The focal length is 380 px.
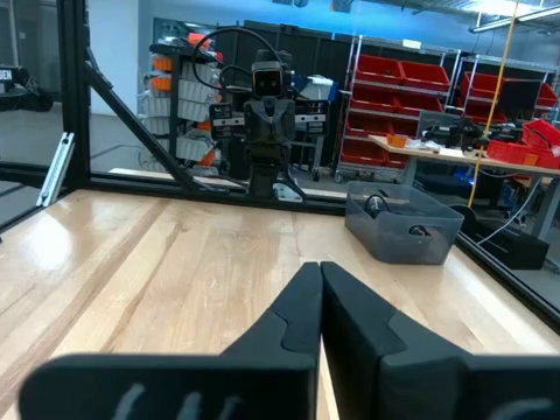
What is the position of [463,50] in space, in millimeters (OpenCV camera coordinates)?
(2109, -1828, 4324)

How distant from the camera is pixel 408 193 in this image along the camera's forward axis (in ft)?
2.432

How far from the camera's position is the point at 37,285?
40.3 centimetres

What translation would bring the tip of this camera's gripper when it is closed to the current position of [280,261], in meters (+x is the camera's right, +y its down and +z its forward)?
(-0.010, 0.054, 0.422)

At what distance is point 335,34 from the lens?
393.9cm

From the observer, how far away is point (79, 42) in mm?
643

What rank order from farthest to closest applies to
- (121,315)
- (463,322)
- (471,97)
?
(471,97) → (463,322) → (121,315)

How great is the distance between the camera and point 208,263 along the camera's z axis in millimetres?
501

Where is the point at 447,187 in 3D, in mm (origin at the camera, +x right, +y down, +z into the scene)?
(1369, -186, 3091)

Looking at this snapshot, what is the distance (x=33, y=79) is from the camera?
877mm

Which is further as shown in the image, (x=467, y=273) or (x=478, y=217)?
(x=478, y=217)

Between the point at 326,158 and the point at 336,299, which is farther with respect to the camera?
the point at 326,158

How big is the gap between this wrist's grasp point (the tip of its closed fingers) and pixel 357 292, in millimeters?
26

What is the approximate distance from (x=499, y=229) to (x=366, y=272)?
277.1 centimetres

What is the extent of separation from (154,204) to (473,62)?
14.916 feet

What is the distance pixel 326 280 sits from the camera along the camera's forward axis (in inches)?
3.58

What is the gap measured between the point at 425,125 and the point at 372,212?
2.366m

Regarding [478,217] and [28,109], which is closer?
[28,109]

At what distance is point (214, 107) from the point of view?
0.585 metres

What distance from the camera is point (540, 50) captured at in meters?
4.478

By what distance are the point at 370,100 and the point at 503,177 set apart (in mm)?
1515

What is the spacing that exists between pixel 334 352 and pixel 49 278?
1.419ft

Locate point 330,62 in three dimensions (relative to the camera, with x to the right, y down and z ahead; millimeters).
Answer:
(537, -1561, 4004)

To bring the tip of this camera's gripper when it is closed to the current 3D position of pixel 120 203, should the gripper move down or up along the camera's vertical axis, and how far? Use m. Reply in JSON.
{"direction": "up", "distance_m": 0.030}

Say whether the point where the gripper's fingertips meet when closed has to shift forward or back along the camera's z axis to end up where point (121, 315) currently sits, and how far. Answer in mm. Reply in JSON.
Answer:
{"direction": "forward", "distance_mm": 265}

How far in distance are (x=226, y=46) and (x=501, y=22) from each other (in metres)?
3.103

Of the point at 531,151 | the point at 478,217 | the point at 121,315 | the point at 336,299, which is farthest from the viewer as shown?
the point at 478,217
